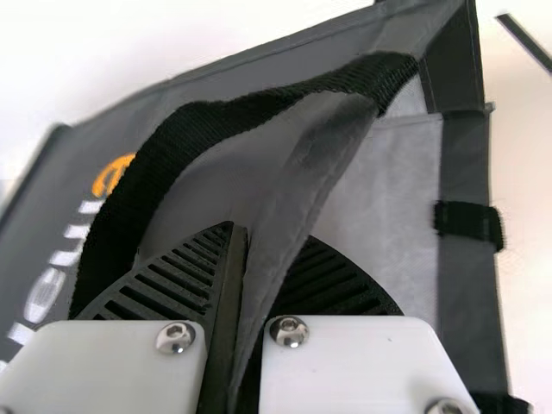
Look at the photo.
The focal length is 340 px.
The picture puts the spot at (127, 75) at a depth of 416 millimetres.
From the camera's viewpoint, the closer of the spot at (536, 303) and the spot at (97, 95) is the spot at (536, 303).
The spot at (523, 193) is at a depth of 370 millimetres.
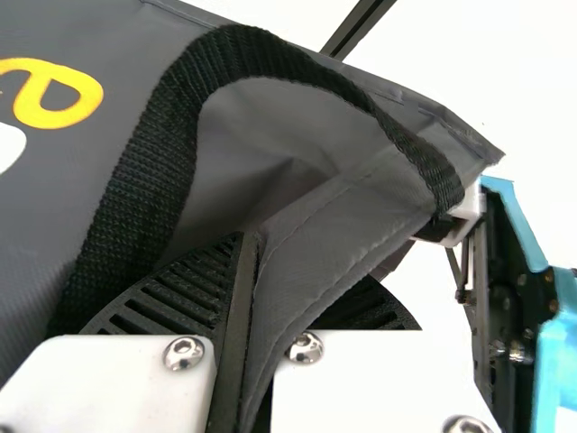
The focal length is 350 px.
The picture puts the spot at (425, 69) at a depth of 504 millimetres.
From the camera's viewpoint, the closer of the spot at (566, 246) and the spot at (403, 289) is the spot at (403, 289).
The spot at (526, 153) is at a depth of 683 millimetres.
